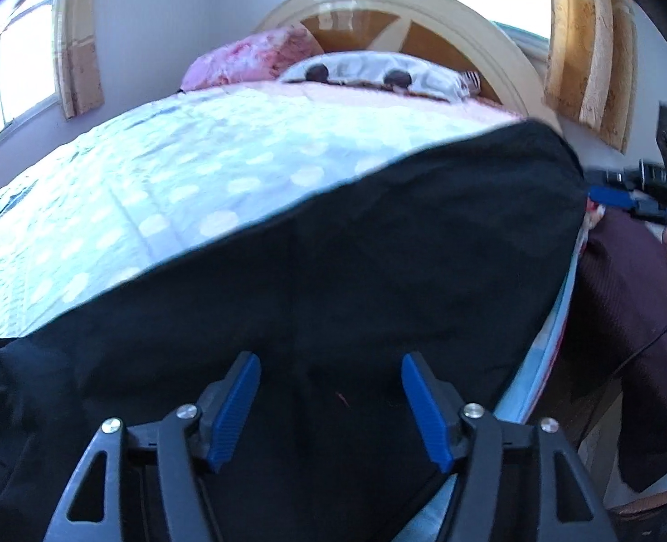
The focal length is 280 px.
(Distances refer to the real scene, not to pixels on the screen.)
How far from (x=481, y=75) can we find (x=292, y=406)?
1.112m

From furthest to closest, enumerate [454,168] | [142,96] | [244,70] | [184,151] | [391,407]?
[142,96] > [244,70] > [184,151] > [454,168] > [391,407]

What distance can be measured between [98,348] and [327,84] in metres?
0.886

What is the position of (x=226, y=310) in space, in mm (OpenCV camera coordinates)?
(-57, 20, 139)

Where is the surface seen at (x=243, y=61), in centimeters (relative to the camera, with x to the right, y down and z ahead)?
(-36.1, -87.0, 86.2)

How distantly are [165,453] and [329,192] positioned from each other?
0.569 ft

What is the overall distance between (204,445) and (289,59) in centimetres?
132.4

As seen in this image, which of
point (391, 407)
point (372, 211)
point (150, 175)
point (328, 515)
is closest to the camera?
point (328, 515)

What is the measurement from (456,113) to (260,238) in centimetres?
48.1

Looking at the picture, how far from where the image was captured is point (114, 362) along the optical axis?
4.32 inches

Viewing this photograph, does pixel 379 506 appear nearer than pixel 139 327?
Yes

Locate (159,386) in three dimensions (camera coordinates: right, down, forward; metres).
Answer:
(-0.084, 0.055, 0.107)

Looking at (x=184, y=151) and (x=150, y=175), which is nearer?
(x=150, y=175)

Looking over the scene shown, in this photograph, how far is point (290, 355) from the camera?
0.414ft

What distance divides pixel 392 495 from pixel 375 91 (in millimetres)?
821

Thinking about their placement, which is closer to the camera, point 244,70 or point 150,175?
point 150,175

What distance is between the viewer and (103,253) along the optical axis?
0.584ft

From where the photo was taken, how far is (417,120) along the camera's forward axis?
13.95 inches

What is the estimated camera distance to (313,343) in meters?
0.131

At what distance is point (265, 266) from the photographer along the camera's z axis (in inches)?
6.23

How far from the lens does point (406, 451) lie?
0.322 feet

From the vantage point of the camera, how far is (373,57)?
0.651 m

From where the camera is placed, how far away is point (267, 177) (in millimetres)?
250
